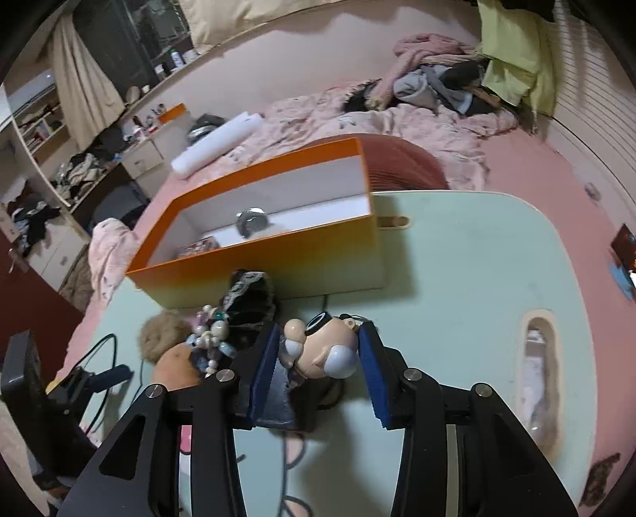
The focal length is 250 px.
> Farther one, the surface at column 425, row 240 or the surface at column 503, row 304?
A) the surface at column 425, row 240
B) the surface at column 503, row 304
A
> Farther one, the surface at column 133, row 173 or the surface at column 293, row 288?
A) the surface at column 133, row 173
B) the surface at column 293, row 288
A
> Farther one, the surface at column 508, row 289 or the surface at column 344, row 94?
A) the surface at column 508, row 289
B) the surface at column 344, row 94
B
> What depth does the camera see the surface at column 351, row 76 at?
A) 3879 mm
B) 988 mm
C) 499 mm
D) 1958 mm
B
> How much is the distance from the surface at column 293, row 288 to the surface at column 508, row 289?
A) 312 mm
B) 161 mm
B
